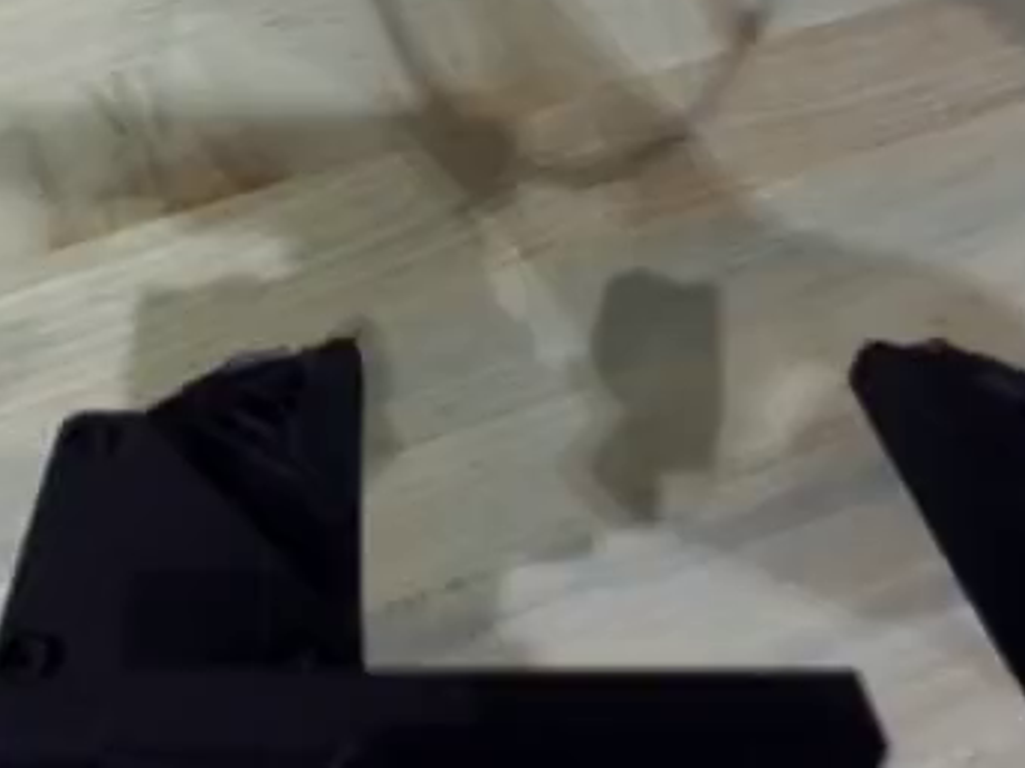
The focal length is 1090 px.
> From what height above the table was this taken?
about 0.338 meters
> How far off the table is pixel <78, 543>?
about 0.218 meters
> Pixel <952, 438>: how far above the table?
about 0.201 meters
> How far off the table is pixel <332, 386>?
about 0.180 meters
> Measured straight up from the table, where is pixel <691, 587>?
about 0.000 meters
